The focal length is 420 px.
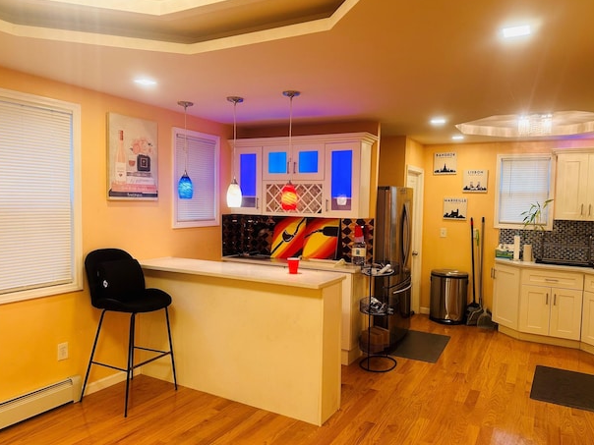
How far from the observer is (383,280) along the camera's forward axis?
4.35 meters

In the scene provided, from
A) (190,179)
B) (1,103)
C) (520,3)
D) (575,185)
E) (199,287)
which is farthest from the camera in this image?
(575,185)

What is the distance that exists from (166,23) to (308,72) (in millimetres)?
875

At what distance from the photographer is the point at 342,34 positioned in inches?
81.2

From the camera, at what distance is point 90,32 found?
2.32 m

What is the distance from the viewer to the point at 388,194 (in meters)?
4.35

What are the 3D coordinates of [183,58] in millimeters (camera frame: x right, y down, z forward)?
(-662, -958, 2484)

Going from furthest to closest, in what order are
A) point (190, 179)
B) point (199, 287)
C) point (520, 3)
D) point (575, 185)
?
1. point (575, 185)
2. point (190, 179)
3. point (199, 287)
4. point (520, 3)

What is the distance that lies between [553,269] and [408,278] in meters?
1.53

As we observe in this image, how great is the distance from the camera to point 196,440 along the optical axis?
270 cm

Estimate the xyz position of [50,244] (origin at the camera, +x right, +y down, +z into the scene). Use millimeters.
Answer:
(-1765, 155, 3055)

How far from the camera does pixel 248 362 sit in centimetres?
318

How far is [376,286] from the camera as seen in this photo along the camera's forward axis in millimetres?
4409

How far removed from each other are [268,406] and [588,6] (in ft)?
9.75

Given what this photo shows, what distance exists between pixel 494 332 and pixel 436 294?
80 cm

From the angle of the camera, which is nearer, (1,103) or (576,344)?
(1,103)

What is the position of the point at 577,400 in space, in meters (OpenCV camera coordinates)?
(2.23, 1.41, 3.33)

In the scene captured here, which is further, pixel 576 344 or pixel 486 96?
pixel 576 344

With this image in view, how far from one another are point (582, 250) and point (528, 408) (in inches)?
102

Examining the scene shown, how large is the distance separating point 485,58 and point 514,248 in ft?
11.2

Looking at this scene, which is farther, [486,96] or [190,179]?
[190,179]

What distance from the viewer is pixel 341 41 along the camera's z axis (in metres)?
2.15

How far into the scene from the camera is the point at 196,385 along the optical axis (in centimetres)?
343
